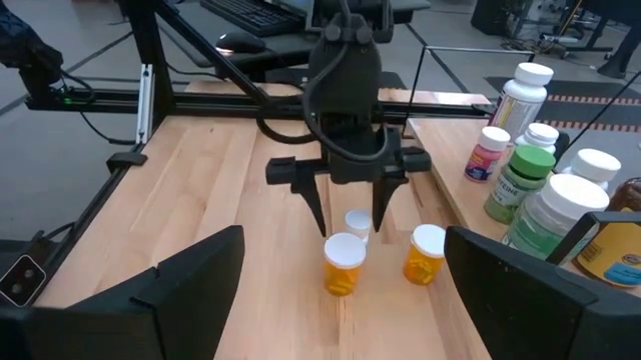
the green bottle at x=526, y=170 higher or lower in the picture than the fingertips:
Higher
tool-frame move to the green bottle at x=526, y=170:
Right: 0.24 m / down: 0.07 m / forward: 0.27 m
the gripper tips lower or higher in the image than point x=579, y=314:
Higher
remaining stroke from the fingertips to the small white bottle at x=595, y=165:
0.27 m
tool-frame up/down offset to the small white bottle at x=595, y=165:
Down: 0.06 m
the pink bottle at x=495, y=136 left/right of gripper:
Right
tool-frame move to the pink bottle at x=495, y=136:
Right: 0.24 m / down: 0.04 m / forward: 0.36 m
